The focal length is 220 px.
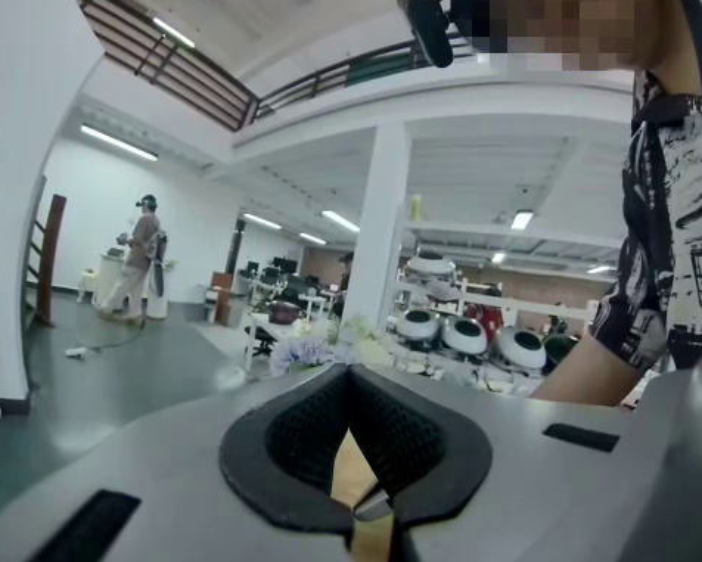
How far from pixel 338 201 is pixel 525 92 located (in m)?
3.937

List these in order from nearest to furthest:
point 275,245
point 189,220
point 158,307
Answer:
1. point 158,307
2. point 189,220
3. point 275,245

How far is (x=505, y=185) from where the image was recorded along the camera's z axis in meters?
2.595

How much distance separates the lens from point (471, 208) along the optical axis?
3.603 metres

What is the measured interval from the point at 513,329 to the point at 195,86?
476.5 centimetres

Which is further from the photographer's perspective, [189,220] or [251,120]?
[189,220]

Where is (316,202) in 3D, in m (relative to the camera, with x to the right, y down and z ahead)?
(-0.794, -1.793, 4.871)

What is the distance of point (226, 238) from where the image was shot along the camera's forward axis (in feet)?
14.689

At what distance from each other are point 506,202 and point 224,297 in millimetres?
5565

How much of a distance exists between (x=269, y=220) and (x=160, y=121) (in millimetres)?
4118

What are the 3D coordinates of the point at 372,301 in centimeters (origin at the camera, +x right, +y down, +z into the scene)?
(16.1, 15.7, 168.1)

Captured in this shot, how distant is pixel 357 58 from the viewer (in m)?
2.088

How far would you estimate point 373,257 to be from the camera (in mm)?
1676

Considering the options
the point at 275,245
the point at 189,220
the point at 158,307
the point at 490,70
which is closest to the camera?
the point at 490,70

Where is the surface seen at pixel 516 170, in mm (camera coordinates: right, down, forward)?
(2086, -1319, 2214)

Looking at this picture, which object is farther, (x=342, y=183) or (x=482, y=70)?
(x=342, y=183)

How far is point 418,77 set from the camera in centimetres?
143.2

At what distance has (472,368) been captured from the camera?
1.382 m

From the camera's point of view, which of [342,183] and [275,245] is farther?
[275,245]

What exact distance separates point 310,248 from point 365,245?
5.863 meters

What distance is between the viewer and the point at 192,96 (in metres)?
2.167

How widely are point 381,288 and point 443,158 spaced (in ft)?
6.506

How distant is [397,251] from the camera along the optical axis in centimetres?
170.4
